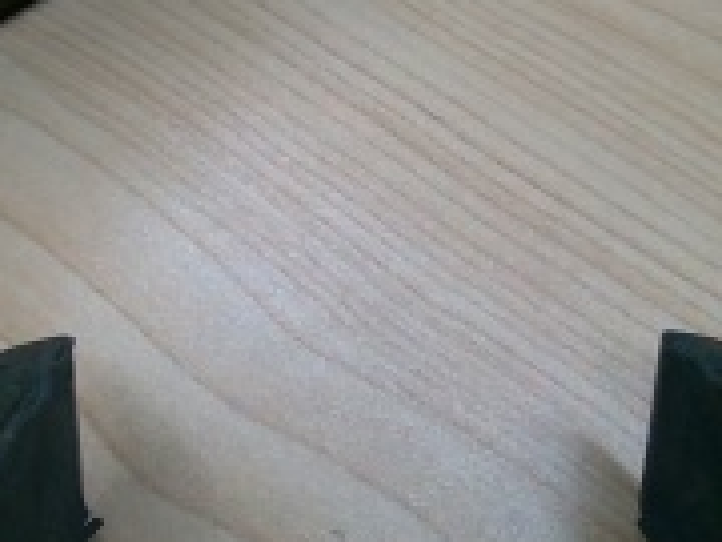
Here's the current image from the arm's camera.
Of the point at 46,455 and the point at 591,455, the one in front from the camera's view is the point at 46,455.
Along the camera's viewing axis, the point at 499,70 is 14.7 cm out.
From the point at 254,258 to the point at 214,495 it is 3.5 cm.
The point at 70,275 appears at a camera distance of 11.9 cm.
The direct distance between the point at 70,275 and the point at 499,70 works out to 7.6 cm.
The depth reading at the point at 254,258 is 12.2 cm.
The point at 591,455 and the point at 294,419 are 3.7 cm apart.
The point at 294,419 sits 10.9 cm from the camera.
